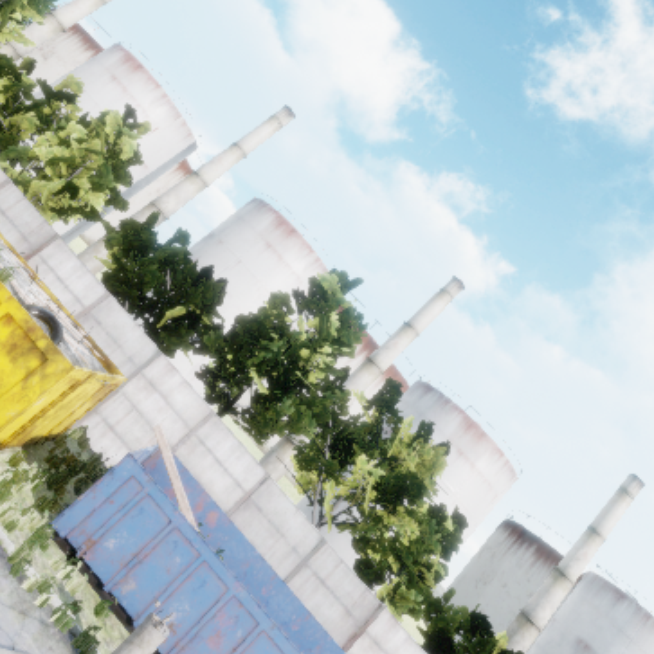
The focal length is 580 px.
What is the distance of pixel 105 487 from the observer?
14307 millimetres

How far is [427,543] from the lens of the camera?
24765 mm

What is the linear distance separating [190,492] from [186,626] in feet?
15.8

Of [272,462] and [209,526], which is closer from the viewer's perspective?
[209,526]

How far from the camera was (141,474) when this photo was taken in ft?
47.2

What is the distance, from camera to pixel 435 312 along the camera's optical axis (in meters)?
53.1

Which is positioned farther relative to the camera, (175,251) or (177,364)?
(177,364)

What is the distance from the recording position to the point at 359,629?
68.9 ft

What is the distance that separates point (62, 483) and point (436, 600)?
1826 centimetres

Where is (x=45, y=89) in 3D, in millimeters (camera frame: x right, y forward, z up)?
(-13114, 26761, 11287)

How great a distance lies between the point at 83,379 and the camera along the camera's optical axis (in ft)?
51.0

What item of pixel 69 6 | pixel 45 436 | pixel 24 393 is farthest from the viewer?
pixel 69 6

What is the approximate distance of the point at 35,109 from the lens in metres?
28.4

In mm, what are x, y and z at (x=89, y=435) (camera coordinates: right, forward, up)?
(-7997, 21198, -3453)

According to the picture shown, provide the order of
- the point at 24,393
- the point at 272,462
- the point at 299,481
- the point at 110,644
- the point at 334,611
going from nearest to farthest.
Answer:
1. the point at 110,644
2. the point at 24,393
3. the point at 334,611
4. the point at 299,481
5. the point at 272,462

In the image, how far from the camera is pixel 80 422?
21.2m

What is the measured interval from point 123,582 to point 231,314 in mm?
38705

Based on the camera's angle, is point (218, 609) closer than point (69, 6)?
Yes

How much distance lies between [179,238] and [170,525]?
52.4 ft

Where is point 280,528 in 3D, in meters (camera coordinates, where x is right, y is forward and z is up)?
(-1.48, 21.18, -6.66)

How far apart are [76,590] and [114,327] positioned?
1036 centimetres

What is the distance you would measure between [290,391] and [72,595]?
467 inches

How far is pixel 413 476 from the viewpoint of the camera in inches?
866
